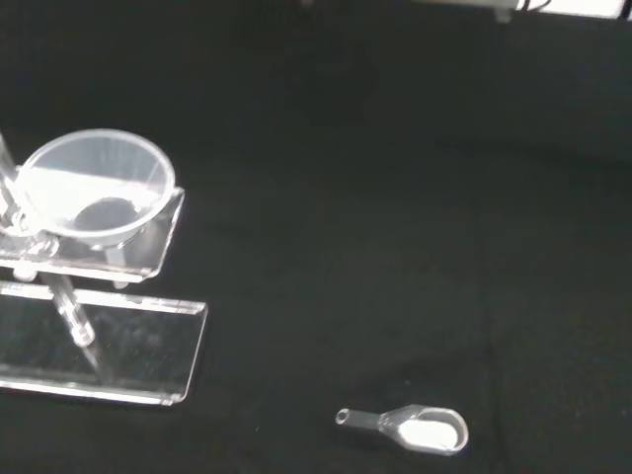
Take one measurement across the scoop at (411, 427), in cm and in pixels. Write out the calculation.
True span ≈ 10.9 cm
Edges: (335, 418), (468, 434)
Span in pixels = sqrt((468 - 335)^2 + (434 - 418)^2) = 134 px
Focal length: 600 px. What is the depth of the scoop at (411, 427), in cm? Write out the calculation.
Distance from the camera = focal length * true span / span in pixels = 600 * 10.9 / 134 = 48.8 cm
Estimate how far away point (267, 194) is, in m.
0.664
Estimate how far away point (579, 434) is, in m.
0.513
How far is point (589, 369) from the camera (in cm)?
55.1
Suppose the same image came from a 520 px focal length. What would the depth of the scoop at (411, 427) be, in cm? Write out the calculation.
Distance from the camera = focal length * true span / span in pixels = 520 * 10.9 / 134 = 42.3 cm
